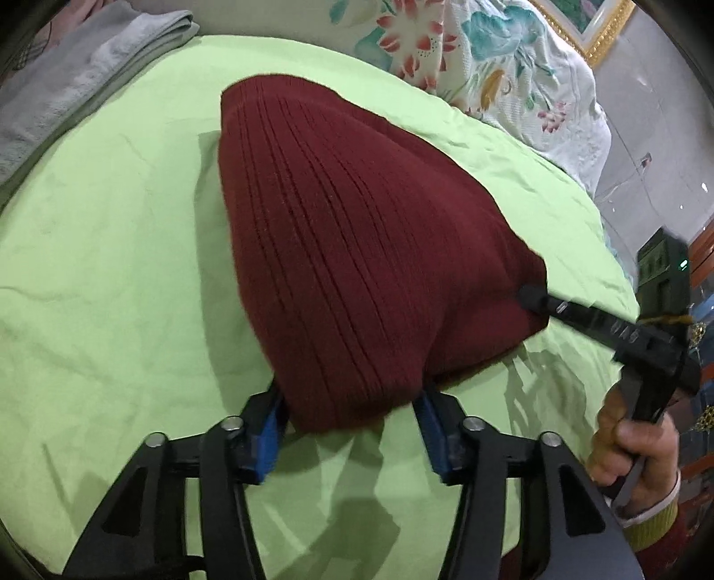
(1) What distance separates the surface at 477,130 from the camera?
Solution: 17.1 in
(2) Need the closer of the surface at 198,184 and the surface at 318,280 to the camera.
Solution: The surface at 318,280
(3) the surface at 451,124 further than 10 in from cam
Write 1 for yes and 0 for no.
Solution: 1
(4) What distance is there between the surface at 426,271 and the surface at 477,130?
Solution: 20.5 in
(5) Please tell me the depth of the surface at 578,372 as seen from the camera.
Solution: 9.1 in
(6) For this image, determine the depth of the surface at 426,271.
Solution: 4.0 in
